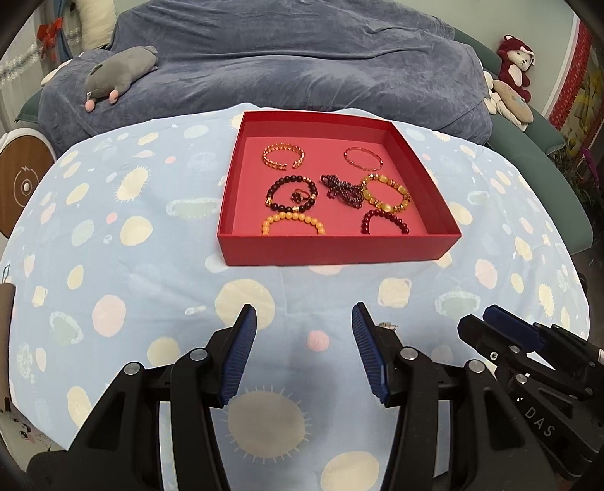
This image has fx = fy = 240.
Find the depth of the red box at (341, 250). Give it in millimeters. 211mm
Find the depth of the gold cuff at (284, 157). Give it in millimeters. 325mm
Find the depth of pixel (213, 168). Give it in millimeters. 302mm
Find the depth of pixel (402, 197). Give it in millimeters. 303mm
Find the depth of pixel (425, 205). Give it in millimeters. 274mm
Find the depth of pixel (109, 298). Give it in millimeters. 184mm
